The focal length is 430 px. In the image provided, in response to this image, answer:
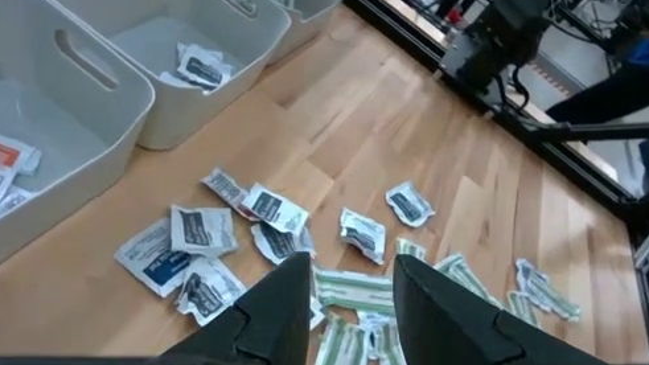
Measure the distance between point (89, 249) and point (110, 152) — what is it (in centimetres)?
6.8

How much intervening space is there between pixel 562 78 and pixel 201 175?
12.574 ft

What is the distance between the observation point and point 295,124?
470mm

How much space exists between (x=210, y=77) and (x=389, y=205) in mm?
228

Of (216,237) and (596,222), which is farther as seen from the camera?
(596,222)

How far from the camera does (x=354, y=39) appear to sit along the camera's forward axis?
66.6 centimetres

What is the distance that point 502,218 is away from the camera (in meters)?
0.556

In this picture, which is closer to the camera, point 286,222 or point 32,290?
point 32,290

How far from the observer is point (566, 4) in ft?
2.055

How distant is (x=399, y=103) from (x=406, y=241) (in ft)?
0.804

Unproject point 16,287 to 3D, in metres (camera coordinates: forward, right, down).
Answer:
(0.248, -0.185, 0.063)

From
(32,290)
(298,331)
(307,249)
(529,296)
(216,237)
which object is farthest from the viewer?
(529,296)

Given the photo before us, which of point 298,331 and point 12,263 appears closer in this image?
point 298,331

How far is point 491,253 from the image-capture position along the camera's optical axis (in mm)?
497

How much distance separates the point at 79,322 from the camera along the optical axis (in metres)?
0.252

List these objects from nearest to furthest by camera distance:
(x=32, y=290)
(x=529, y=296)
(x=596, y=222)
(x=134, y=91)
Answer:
(x=32, y=290) < (x=134, y=91) < (x=529, y=296) < (x=596, y=222)

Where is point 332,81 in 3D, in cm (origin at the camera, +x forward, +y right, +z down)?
(56.0, 1.0, -13.0)

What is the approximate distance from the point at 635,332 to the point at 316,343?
47.0cm

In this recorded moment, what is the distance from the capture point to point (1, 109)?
0.312 metres

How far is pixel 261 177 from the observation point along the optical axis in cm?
39.9

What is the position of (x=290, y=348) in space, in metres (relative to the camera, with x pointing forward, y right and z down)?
(0.071, -0.006, 0.028)

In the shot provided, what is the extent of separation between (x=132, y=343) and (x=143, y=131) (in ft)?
0.534

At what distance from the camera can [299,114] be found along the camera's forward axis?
0.486 m
